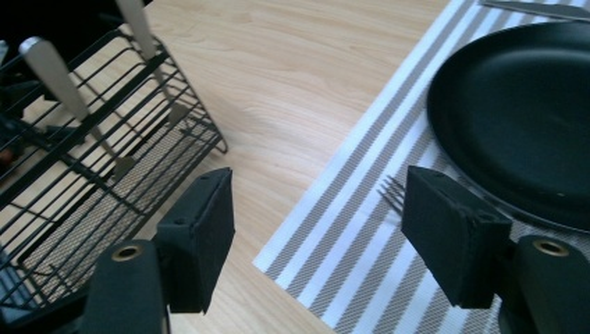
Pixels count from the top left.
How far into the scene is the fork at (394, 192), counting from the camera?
I'd estimate 25.8 centimetres.
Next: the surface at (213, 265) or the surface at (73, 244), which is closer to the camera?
The nearer one is the surface at (213, 265).
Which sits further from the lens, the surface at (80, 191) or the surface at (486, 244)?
The farther one is the surface at (80, 191).
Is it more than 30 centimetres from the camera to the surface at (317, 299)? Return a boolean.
false
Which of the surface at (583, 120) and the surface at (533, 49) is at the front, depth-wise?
I'd say the surface at (583, 120).
